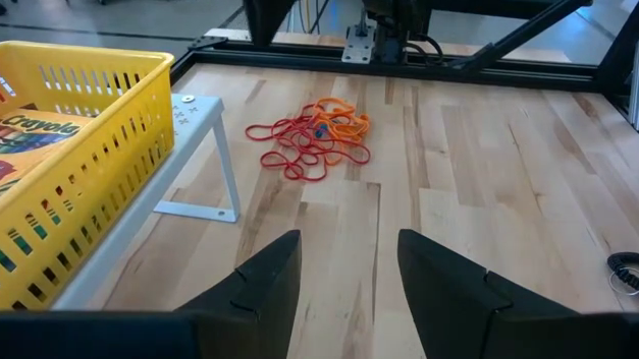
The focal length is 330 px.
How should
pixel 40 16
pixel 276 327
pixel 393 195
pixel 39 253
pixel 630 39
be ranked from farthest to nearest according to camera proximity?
pixel 40 16, pixel 630 39, pixel 393 195, pixel 39 253, pixel 276 327

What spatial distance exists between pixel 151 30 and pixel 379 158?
3563 millimetres

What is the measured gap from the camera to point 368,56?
0.60 meters

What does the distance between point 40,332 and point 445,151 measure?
17.71 inches

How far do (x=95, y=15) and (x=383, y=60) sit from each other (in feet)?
13.55

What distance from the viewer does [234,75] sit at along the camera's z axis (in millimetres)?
596

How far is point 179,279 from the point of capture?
0.981 ft

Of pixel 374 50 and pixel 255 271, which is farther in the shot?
pixel 374 50

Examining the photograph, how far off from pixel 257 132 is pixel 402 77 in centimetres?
28.7

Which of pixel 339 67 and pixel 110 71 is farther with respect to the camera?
pixel 339 67

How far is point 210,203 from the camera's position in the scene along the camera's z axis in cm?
36.7

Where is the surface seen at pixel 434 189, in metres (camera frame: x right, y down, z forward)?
(0.134, 0.012, 0.382)

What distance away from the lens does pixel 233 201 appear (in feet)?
1.09

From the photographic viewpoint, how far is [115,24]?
3.31m

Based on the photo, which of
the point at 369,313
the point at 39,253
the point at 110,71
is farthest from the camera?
the point at 369,313

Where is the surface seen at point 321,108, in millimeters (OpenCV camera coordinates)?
(3, -110, 514)

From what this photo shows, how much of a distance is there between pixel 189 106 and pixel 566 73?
0.63 m

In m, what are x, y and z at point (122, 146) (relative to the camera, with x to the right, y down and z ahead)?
(-0.095, -0.016, 0.158)

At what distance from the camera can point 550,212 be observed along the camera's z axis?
0.36 metres

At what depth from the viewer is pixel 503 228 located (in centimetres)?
34.1

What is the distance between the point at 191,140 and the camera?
9.03 inches

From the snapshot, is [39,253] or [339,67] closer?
[39,253]

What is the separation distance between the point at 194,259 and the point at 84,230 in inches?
6.98
